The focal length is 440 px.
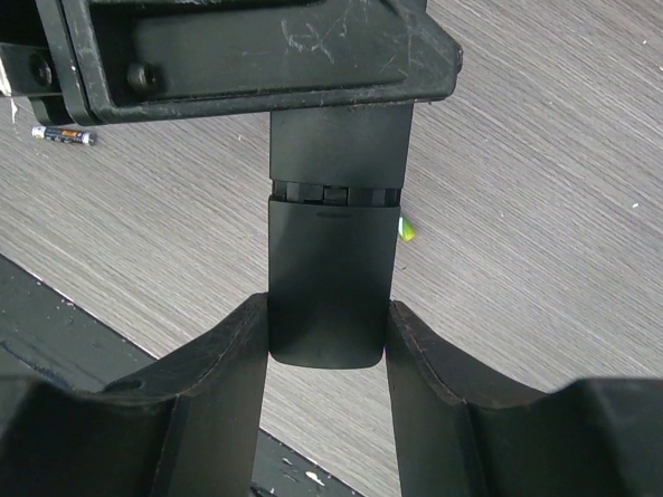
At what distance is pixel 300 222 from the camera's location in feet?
0.421

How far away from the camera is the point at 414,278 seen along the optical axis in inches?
12.31

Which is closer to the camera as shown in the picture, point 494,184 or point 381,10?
point 381,10

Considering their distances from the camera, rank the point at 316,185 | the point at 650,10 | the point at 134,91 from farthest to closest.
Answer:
1. the point at 650,10
2. the point at 316,185
3. the point at 134,91

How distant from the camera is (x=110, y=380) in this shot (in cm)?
33.4

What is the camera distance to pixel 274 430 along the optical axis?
1.092ft

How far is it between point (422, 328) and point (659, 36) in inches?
11.98

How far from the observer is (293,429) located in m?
0.332

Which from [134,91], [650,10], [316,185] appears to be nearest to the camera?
[134,91]

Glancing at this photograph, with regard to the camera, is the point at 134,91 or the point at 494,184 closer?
the point at 134,91

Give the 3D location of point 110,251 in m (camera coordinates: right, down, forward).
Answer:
(-0.164, 0.002, 0.325)

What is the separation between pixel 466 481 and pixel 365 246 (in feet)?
0.254

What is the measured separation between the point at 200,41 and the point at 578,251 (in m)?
0.292

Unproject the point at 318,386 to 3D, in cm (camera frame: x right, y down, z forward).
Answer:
(-1.0, 10.4, 32.7)

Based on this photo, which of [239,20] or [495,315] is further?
[495,315]

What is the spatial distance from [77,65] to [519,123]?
10.99 inches

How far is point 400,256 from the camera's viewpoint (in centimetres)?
31.1

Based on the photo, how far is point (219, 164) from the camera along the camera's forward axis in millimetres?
312

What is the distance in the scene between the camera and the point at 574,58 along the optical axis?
0.290 m

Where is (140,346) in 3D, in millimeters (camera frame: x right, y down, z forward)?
(-145, 75, 332)

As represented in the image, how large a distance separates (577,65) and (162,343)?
354 millimetres

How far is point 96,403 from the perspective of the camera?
4.2 centimetres

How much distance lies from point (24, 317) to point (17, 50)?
0.321m
